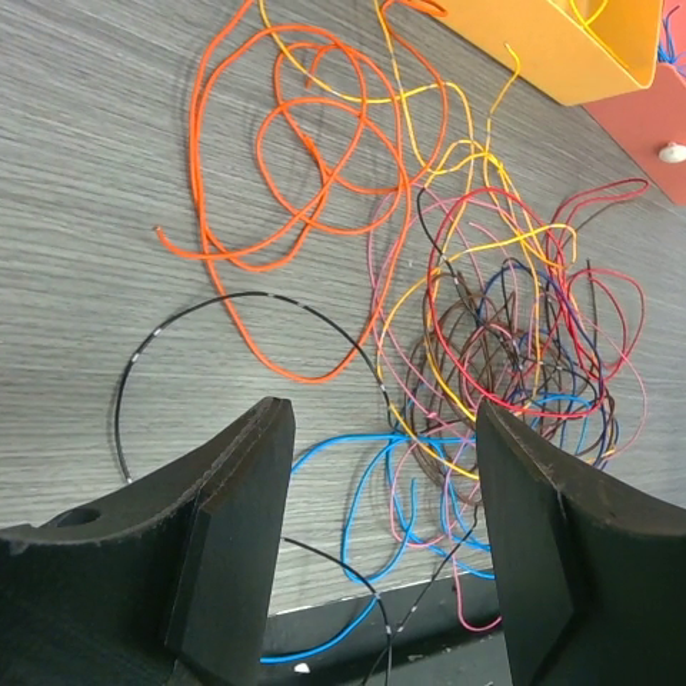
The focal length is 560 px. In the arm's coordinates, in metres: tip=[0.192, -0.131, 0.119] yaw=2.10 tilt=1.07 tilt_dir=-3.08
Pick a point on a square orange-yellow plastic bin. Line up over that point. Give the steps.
Square orange-yellow plastic bin: at (568, 63)
Where the gripper would land: (215, 393)
Offset right in the image ~ 0.196 m
Offset up in the image ~ 0.190 m
Image right, in the arm's axes = (cos(yaw), sin(yaw)) = (cos(2.10), sin(2.10)) = (-0.505, 0.863)
Image up, in the arm's axes = (-sin(yaw), cos(yaw)) = (-0.863, -0.505)
Move = offset right * image right + offset up * image up = 0.196 * (-0.505, 0.863) + 0.190 * (-0.863, -0.505) = (-0.263, 0.073) m
New position = tip + move = (0.192, -0.131) + (-0.263, 0.073) = (-0.071, -0.058) m
Length of the move = sqrt((-0.263)**2 + 0.073**2) = 0.273 m
Lined up already (within 0.02 m)? 0.273 >= 0.02, so no
